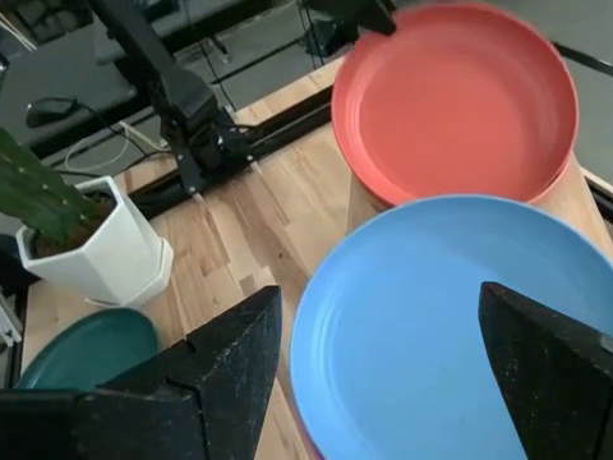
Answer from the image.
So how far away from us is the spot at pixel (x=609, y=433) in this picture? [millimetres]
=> approximately 56 mm
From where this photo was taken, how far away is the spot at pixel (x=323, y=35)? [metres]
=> approximately 2.73 m
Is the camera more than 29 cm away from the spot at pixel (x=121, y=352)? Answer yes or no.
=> yes
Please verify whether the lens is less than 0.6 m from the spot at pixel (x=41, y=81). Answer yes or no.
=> no
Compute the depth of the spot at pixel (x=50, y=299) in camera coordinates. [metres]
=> approximately 0.68 m
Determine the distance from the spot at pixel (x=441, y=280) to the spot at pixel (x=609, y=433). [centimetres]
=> approximately 23 cm
